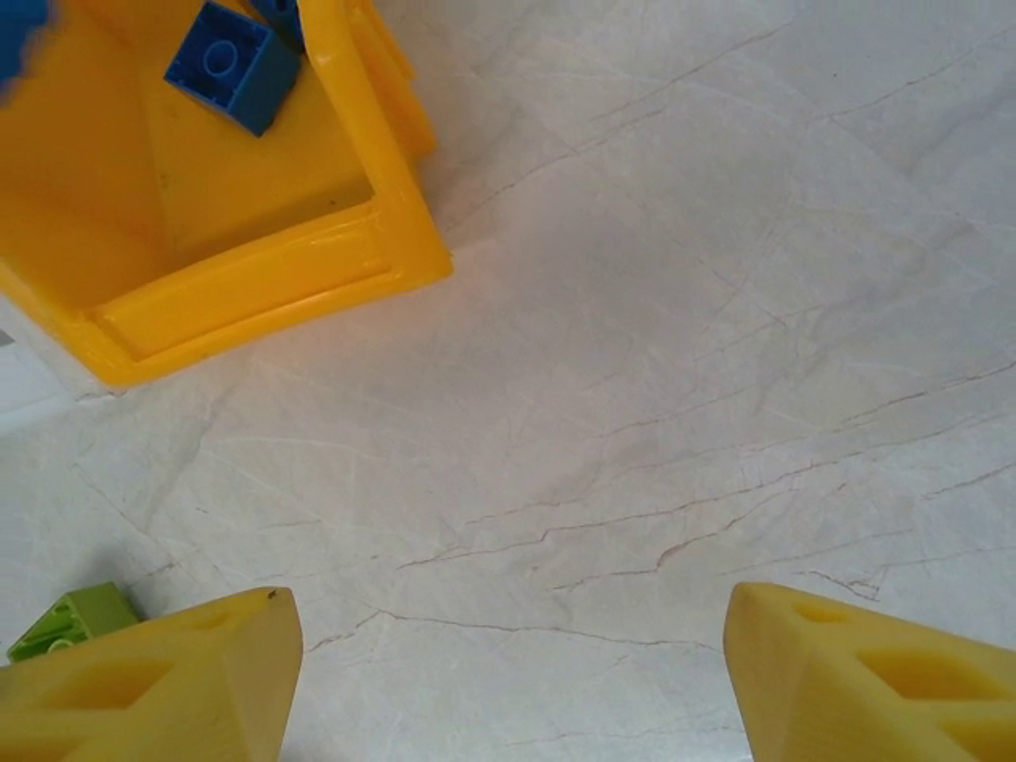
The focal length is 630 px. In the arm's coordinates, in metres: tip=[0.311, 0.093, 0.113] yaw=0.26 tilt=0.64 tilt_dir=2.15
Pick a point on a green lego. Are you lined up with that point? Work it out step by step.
Green lego: pixel (72, 616)
Going straight down, the gripper lands at: (584, 544)
Offset right in the image ≈ -0.170 m
Offset up in the image ≈ -0.025 m
Image right, in the arm's axes = (cos(yaw), sin(yaw)) = (cos(0.26), sin(0.26)) = (0.966, 0.257)
Image up, in the arm's axes = (-sin(yaw), cos(yaw)) = (-0.257, 0.966)
Move = offset right × image right + offset up × image up = -0.170 × (0.966, 0.257) + (-0.025) × (-0.257, 0.966) = (-0.158, -0.068) m
Target = tip + move = (0.311, 0.093) + (-0.158, -0.068) = (0.153, 0.025) m
Length of the move = √((-0.158)² + (-0.068)²) = 0.172 m
Lined up (within 0.02 m)? 0.172 ≥ 0.02, so no
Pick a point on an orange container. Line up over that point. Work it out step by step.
Orange container: pixel (270, 286)
Going straight down, the gripper lands at: (584, 544)
Offset right in the image ≈ -0.085 m
Offset up in the image ≈ 0.076 m
Image right, in the arm's axes = (cos(yaw), sin(yaw)) = (cos(0.26), sin(0.26)) = (0.966, 0.257)
Image up, in the arm's axes = (-sin(yaw), cos(yaw)) = (-0.257, 0.966)
Move = offset right × image right + offset up × image up = -0.085 × (0.966, 0.257) + 0.076 × (-0.257, 0.966) = (-0.102, 0.052) m
Target = tip + move = (0.311, 0.093) + (-0.102, 0.052) = (0.209, 0.145) m
Length of the move = √((-0.102)² + 0.052²) = 0.114 m
Lined up before the move (within 0.02 m)? 0.114 ≥ 0.02, so no
